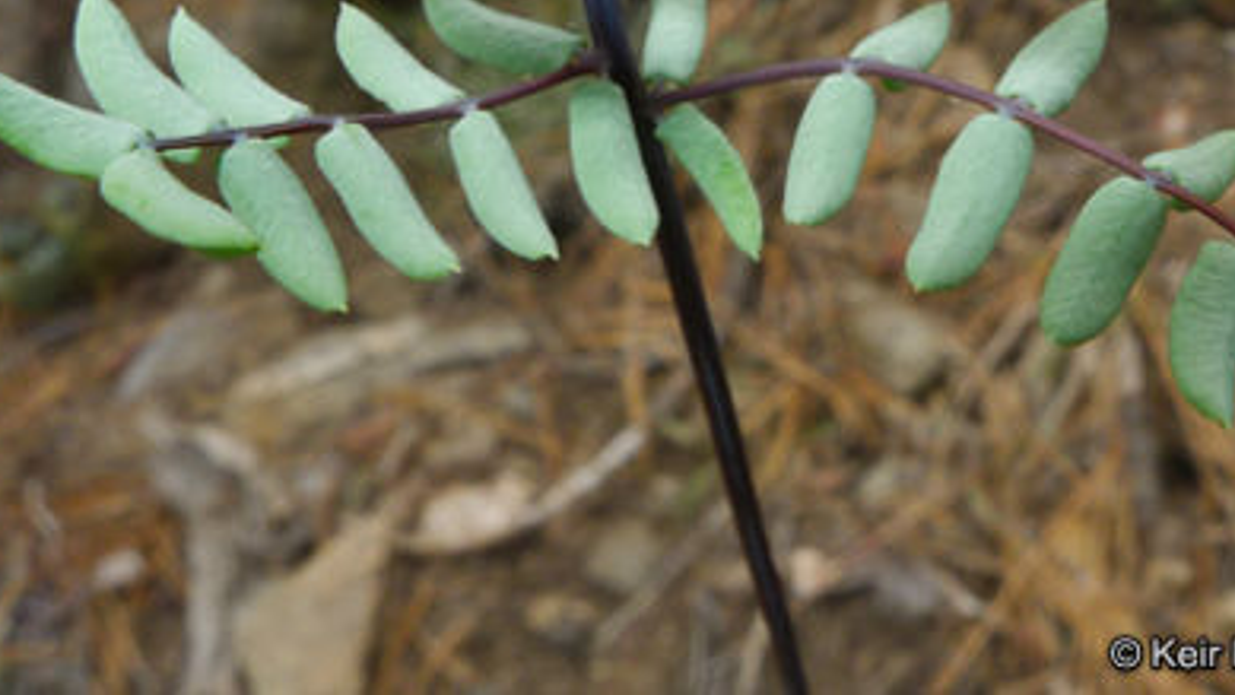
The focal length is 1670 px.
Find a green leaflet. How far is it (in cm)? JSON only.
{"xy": [39, 122], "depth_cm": 9.5}
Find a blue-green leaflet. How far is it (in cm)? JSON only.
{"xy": [131, 74], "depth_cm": 9.8}
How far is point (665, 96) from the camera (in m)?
0.11
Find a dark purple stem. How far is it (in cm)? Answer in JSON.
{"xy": [763, 80], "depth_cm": 10.3}
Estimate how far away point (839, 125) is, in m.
0.10
